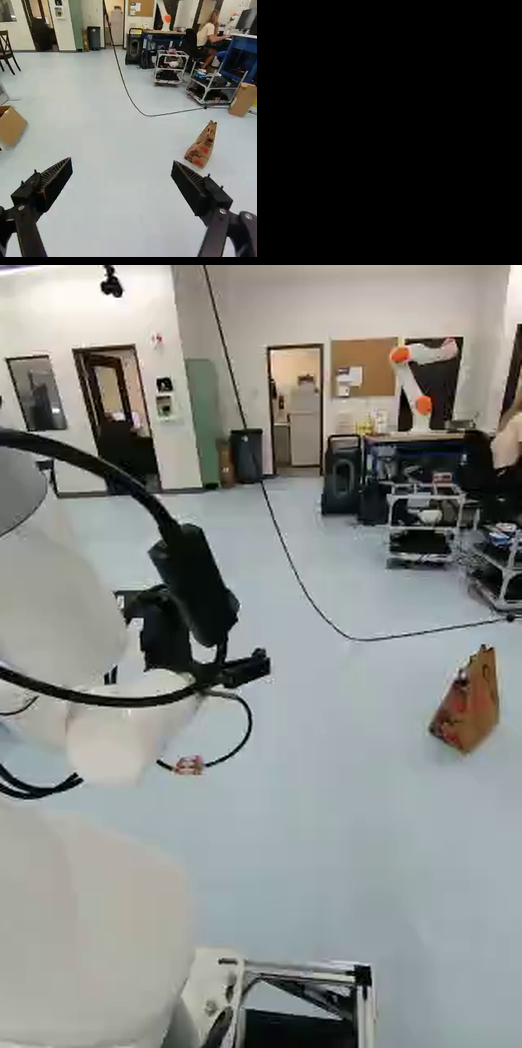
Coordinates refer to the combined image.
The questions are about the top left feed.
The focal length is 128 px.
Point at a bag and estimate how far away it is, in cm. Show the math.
Location: (202, 145)
Edges: (192, 163), (216, 122)
Apparent span = √((216 - 192)² + (163 - 122)²) = 48 px
Physical span ≈ 43.9 cm
Depth = focal length × physical span / apparent span = 128 × 43.9 / 48 = 117.1 cm
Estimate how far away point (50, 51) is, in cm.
573.1
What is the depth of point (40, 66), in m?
3.883
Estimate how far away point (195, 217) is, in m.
0.886
